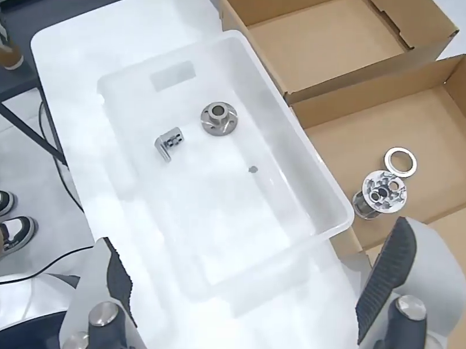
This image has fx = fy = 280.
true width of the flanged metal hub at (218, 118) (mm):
55
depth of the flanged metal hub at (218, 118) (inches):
15.8
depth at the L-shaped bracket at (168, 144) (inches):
15.7
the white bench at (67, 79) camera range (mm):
444
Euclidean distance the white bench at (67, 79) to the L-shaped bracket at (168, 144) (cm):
23.2
